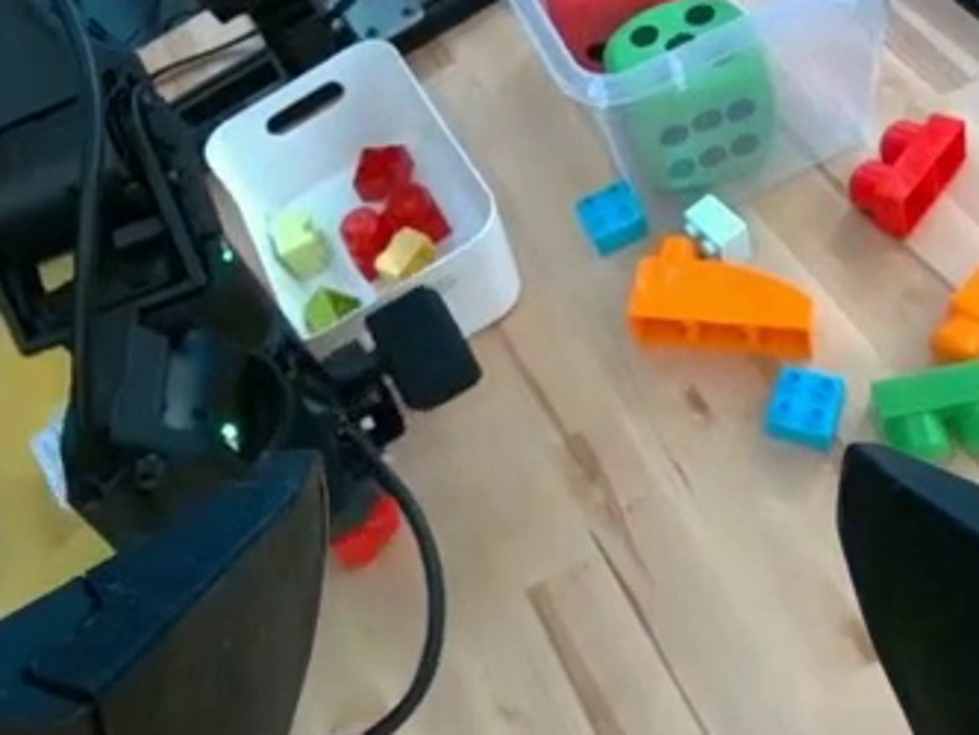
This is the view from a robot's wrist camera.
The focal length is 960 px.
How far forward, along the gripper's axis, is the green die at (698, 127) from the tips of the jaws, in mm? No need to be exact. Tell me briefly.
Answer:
408 millimetres more.
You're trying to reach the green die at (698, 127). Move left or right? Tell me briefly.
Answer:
Easy: right.
